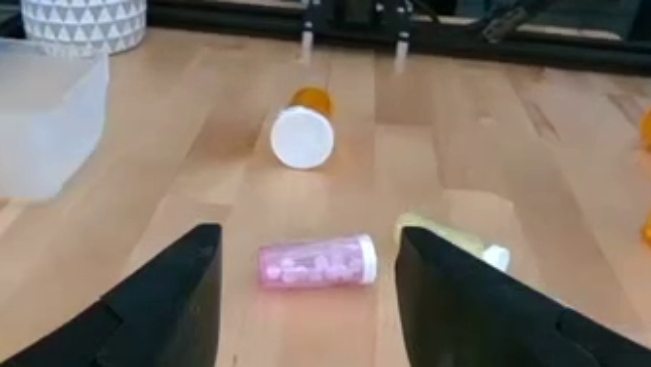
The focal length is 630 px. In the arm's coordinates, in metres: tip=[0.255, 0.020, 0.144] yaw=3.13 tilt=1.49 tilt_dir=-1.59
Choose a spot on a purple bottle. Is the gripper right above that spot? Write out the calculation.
Purple bottle: pixel (330, 262)
Where the gripper would land: below the image
Gap right in the image: about 0.041 m
Gap up in the image: about 0.192 m
Image right, in the arm's axes = (cos(yaw), sin(yaw)) = (cos(3.13), sin(3.13)) = (-1.000, 0.012)
Image up, in the arm's axes = (-sin(yaw), cos(yaw)) = (-0.012, -1.000)
Move = gap right * image right + gap up * image up = 0.041 * (-1.000, 0.012) + 0.192 * (-0.012, -1.000) = (-0.043, -0.192) m
New position = tip + move = (0.255, 0.020) + (-0.043, -0.192) = (0.212, -0.172) m
Distance to move = sqrt((-0.043)^2 + (-0.192)^2) = 0.197 m
Lined up (within 0.02 m)? 0.197 >= 0.02, so no
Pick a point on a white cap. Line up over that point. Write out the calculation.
White cap: pixel (303, 135)
Where the gripper would land: below the image
Gap right in the image: about 0.033 m
Gap up in the image: about 0.322 m
Image right, in the arm's axes = (cos(yaw), sin(yaw)) = (cos(3.13), sin(3.13)) = (-1.000, 0.012)
Image up, in the arm's axes = (-sin(yaw), cos(yaw)) = (-0.012, -1.000)
Move = gap right * image right + gap up * image up = 0.033 * (-1.000, 0.012) + 0.322 * (-0.012, -1.000) = (-0.037, -0.322) m
New position = tip + move = (0.255, 0.020) + (-0.037, -0.322) = (0.218, -0.302) m
Distance to move = sqrt((-0.037)^2 + (-0.322)^2) = 0.324 m
Lined up before moving (within 0.02 m)? 0.324 >= 0.02, so no
